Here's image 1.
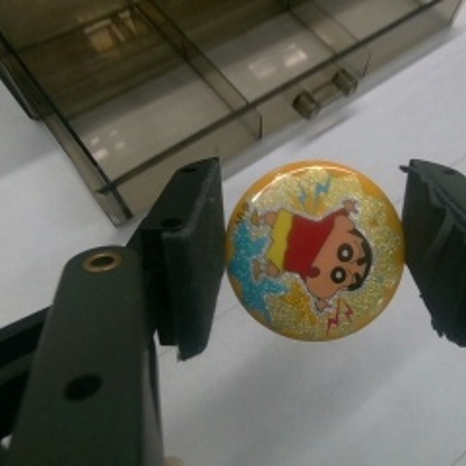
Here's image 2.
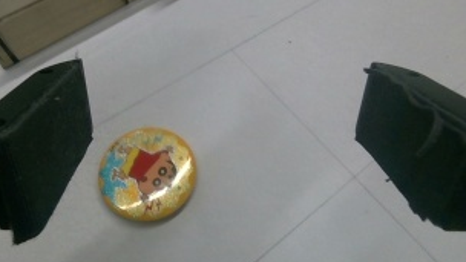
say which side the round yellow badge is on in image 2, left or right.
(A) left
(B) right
A
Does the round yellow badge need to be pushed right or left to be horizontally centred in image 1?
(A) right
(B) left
B
